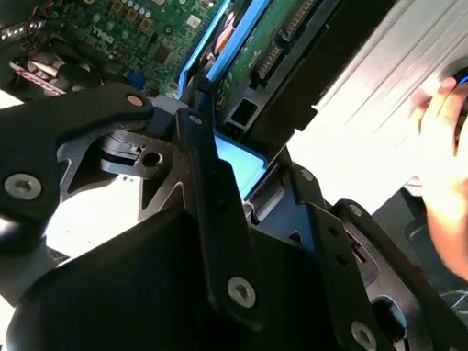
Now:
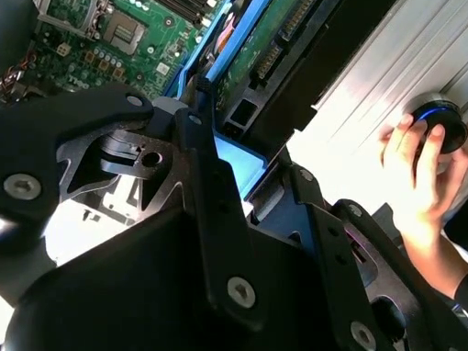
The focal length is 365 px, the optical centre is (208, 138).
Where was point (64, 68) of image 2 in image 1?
[89, 18]
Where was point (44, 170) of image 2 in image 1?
on the gripper
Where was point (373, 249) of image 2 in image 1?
on the gripper
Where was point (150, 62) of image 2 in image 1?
[181, 14]
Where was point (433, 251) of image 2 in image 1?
[462, 227]
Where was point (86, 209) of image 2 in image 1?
hidden
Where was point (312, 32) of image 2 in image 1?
moved
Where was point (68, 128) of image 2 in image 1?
on the gripper
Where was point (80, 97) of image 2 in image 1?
on the gripper
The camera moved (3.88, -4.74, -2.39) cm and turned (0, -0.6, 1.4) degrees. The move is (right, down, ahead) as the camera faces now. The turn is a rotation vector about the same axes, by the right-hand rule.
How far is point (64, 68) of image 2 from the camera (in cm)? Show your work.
Same point in image 1: (89, 18)
Lens distortion: small
With the camera's turn undone = (89, 18) rotated by (0, 0.6, -1.4) degrees = (90, 21)
Shift in y = 21 - 68 = -47 px
Pixels from centre = 21 - 138 = -117 px
Depth = (focal length × move down - pixels from centre × move ahead) / shift = (365 × (-4.74) - (-117) × (-2.39)) / (-47) = (-1730.1 - 279.63) / (-47) = -2009.73 / (-47) = 42.8 cm
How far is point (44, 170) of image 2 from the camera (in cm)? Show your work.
Same point in image 1: it moves with the camera, so can't triangulate
Depth ≈ 7.3 cm
